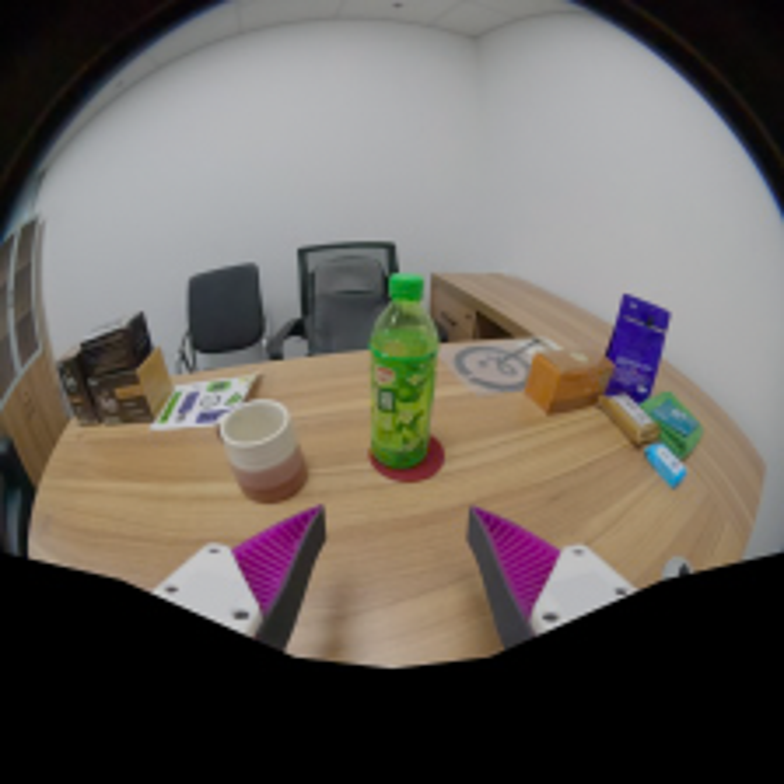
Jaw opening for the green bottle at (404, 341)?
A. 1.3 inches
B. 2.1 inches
B
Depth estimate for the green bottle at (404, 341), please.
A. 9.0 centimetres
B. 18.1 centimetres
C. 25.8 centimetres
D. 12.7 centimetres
C
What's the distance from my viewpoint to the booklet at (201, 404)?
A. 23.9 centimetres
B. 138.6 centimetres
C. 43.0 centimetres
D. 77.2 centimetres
C
